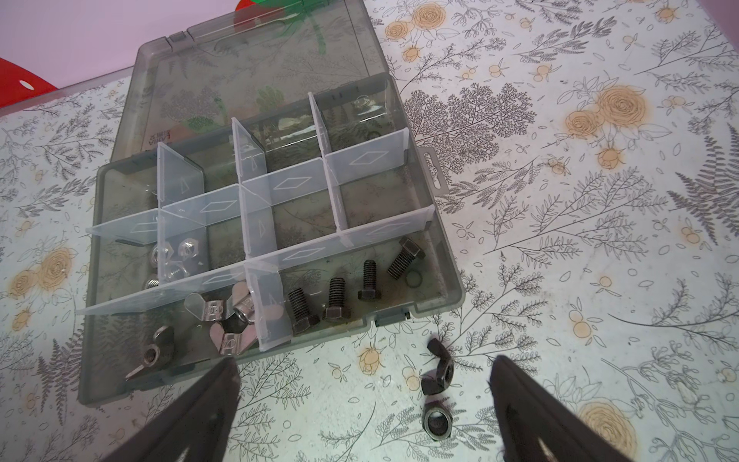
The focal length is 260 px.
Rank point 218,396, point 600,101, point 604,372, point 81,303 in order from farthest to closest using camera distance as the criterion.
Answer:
point 81,303
point 600,101
point 604,372
point 218,396

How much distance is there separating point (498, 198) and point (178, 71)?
16.54 inches

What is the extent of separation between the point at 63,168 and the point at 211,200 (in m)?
0.27

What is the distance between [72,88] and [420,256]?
525 mm

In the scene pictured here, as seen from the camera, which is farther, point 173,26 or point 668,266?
point 173,26

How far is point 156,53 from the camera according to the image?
13.88 inches

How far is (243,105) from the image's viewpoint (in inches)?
12.31

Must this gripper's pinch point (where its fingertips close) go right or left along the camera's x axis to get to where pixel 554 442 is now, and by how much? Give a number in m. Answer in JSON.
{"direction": "right", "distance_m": 0.048}

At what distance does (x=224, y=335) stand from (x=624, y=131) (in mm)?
403

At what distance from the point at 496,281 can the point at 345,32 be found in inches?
12.40

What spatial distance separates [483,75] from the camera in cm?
27.9

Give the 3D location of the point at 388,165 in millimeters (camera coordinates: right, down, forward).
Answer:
(22, -54, 252)

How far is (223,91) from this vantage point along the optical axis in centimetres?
32.3

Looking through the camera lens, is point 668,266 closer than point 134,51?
Yes

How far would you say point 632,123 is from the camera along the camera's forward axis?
0.24 meters

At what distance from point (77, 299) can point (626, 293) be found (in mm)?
520

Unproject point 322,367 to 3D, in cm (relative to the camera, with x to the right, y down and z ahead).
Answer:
(-3.7, 11.5, 22.3)

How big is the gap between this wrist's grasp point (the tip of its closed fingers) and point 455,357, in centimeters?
14.9

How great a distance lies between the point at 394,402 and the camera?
209 mm

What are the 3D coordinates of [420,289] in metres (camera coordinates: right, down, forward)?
(0.049, 0.053, 0.228)

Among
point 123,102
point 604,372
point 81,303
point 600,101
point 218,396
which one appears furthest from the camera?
point 123,102

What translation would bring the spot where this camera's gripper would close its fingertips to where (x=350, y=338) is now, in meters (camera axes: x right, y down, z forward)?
(-0.012, 0.042, 0.132)

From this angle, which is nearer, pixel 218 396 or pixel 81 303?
pixel 218 396

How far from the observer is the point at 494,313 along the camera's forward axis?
0.710ft

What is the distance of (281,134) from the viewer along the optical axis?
27.2 centimetres

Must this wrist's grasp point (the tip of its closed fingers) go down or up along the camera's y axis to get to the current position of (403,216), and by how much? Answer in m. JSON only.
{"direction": "up", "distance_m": 0.056}

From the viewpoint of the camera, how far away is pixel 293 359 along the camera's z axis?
22.8cm
